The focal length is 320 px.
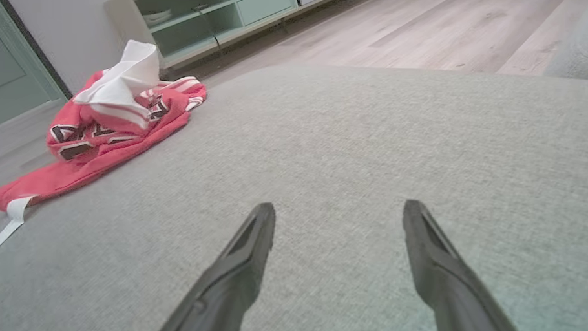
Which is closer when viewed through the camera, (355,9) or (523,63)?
(523,63)

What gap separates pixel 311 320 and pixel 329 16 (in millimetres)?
2703

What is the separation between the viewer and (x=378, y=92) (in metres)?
0.299

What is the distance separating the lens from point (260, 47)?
7.446ft

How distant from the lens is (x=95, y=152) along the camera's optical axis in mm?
350

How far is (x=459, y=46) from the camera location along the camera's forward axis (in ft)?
4.434

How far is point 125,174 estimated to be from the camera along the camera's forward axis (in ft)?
1.043

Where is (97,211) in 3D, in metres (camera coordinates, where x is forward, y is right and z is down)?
(0.277, -0.159, 0.038)

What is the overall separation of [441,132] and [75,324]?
24.9cm

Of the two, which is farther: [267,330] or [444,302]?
[267,330]

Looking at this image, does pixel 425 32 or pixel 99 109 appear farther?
pixel 425 32

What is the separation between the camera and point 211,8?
1.911 meters

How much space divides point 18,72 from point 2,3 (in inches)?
29.34

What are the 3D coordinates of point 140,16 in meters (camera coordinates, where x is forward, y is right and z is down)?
(1.672, -0.735, -0.718)

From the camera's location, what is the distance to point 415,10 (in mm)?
2017

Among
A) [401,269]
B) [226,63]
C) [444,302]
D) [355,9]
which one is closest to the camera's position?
[444,302]

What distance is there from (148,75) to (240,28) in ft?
5.960

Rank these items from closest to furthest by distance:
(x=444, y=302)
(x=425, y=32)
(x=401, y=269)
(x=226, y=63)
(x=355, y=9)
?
(x=444, y=302) → (x=401, y=269) → (x=425, y=32) → (x=226, y=63) → (x=355, y=9)

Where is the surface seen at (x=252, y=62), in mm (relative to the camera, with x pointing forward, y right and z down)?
(1994, -242, -614)

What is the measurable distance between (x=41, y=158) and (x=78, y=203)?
5.324ft

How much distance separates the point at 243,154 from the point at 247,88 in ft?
0.641

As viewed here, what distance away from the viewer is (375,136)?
0.227 m

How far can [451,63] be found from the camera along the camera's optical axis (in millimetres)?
1225
